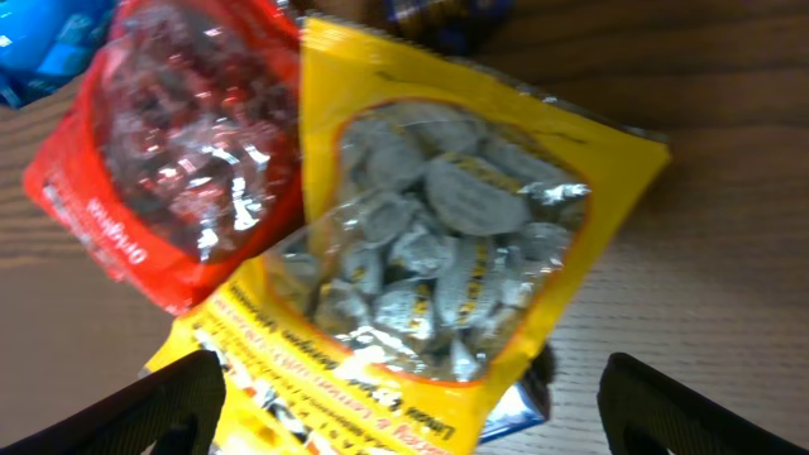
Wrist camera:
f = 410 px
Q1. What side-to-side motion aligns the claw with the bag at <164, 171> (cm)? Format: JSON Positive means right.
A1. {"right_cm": -8.3}

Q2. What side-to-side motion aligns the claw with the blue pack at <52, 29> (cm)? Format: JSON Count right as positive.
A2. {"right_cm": -13.8}

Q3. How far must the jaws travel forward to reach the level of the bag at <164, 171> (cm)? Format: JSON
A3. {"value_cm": 6.4}

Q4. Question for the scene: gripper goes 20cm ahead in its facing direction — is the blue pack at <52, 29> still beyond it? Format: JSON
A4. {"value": false}

